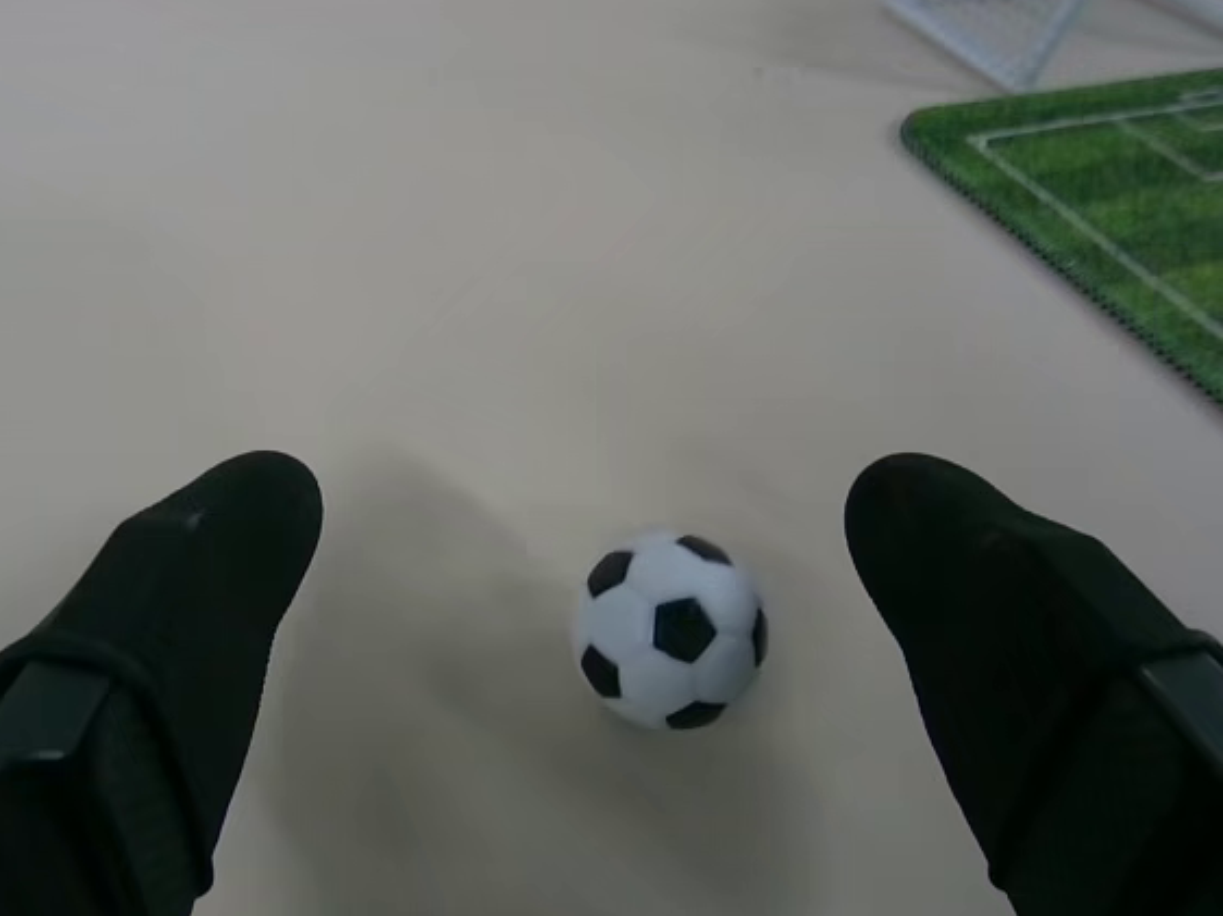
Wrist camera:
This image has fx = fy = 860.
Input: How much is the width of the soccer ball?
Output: 2.2 centimeters
